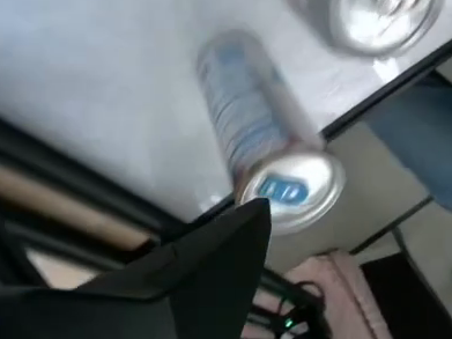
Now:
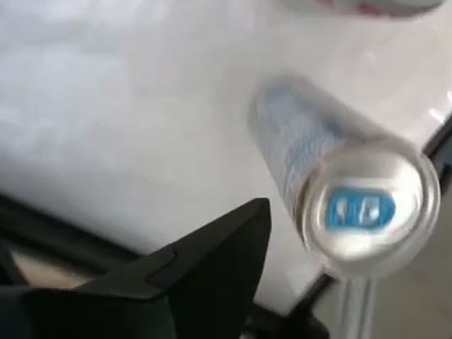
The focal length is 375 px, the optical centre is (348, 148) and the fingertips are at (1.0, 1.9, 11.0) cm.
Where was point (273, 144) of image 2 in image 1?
[221, 109]
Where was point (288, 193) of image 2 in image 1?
[231, 164]
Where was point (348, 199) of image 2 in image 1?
[277, 183]
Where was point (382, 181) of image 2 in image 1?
[304, 175]
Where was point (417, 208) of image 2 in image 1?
[324, 193]
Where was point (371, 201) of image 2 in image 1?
[293, 187]
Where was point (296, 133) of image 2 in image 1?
[247, 115]
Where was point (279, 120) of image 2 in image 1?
[231, 91]
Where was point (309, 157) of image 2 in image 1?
[256, 147]
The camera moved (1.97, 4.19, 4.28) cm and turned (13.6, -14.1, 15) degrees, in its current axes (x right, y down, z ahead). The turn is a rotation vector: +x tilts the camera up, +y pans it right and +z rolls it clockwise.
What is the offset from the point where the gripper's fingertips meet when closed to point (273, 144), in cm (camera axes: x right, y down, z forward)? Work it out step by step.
Match in image 1: (221, 109)
Lens distortion: small
Corrected for the turn = (221, 109) rotated by (-13.6, 14.1, -15) degrees = (322, 219)
Disparity in y = 219 − 144 = 75 px
Pixels from centre = 219 − 148 = 71 px
Depth = (focal length × move down − pixels from centre × move ahead) ÷ disparity = (375 × 4.19 − 71 × 4.28) ÷ 75 = (1571.25 − 303.88) ÷ 75 = 1267.37 ÷ 75 = 16.9 cm
Right of the camera = (x − centre x) × depth ÷ focal length = (273 − 348) × 16.9 ÷ 375 = -3.4 cm
Down from the camera = (y − centre y) × depth ÷ focal length = (144 − 148) × 16.9 ÷ 375 = -0.2 cm
Offset = (right, down, depth) − fingertips = (-3.4, -0.2, 16.9) − (1.0, 1.9, 11.0) = (-4.4, -2.1, 5.9) cm
Is that point where the fingertips would close? no
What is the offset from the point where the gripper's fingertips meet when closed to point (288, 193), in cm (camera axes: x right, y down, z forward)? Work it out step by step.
Match in image 1: (231, 164)
Lens distortion: small
Corrected for the turn = (231, 164) rotated by (-13.6, 14.1, -15) degrees = (343, 271)
Disparity in y = 271 − 193 = 78 px
Pixels from centre = 271 − 148 = 123 px
Depth = (focal length × move down − pixels from centre × move ahead) ÷ disparity = (375 × 4.19 − 123 × 4.28) ÷ 78 = (1571.25 − 526.44) ÷ 78 = 1044.81 ÷ 78 = 13.4 cm
Right of the camera = (x − centre x) × depth ÷ focal length = (288 − 348) × 13.4 ÷ 375 = -2.1 cm
Down from the camera = (y − centre y) × depth ÷ focal length = (193 − 148) × 13.4 ÷ 375 = 1.6 cm
Offset = (right, down, depth) − fingertips = (-2.1, 1.6, 13.4) − (1.0, 1.9, 11.0) = (-3.1, -0.3, 2.4) cm
Is that point where the fingertips would close? no
